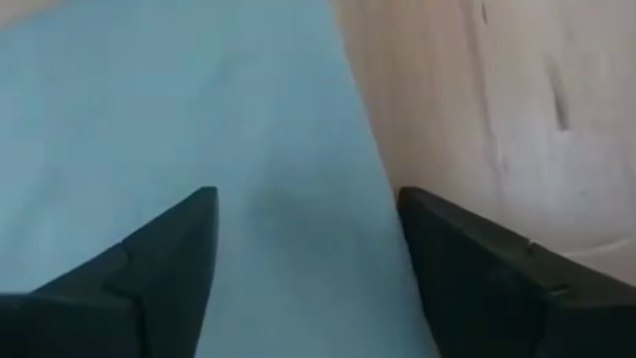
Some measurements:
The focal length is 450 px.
How far ahead along the tool axis is the light blue towel near column 18, row 146 from the TCP? In m, please. Reply in plain English.
=> Approximately 0.034 metres.
Is the gripper lined up with the light blue towel near column 18, row 146 to within 0.05 metres? Answer yes or no.
=> No.
